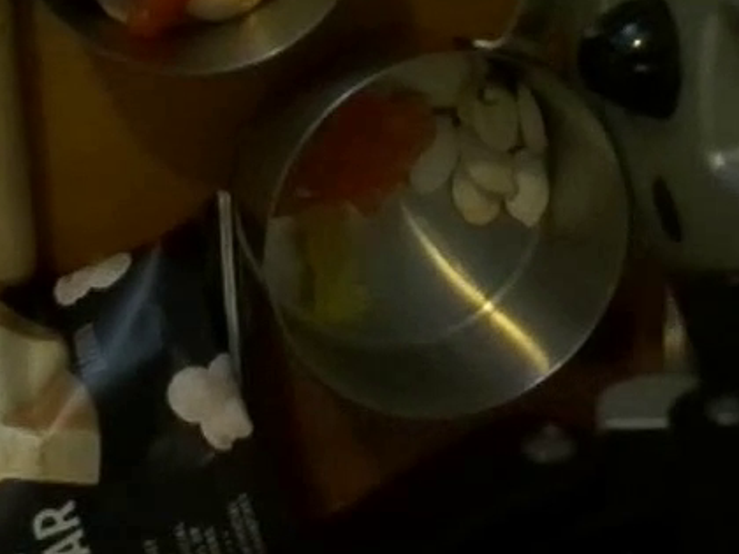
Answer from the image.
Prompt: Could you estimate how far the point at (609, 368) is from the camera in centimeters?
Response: 35.2

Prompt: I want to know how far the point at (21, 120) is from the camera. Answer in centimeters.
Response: 28.8

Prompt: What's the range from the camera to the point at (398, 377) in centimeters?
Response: 29.2

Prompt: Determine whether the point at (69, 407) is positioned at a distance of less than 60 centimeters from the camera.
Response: yes

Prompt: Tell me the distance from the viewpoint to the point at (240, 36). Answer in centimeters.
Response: 26.5

